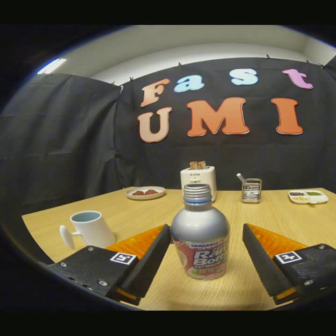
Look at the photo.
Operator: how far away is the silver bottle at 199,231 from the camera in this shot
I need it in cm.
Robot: Roughly 12.8 cm
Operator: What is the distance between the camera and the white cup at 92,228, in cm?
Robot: Roughly 24.0 cm
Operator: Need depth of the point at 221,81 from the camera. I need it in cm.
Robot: Roughly 71.6 cm
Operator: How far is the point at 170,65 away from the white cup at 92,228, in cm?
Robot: Roughly 118.8 cm
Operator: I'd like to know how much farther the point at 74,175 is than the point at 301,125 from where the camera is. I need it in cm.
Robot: Roughly 26.2 cm
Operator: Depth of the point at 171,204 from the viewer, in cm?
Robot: Roughly 54.6 cm
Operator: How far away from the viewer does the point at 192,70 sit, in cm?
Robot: Roughly 78.8 cm
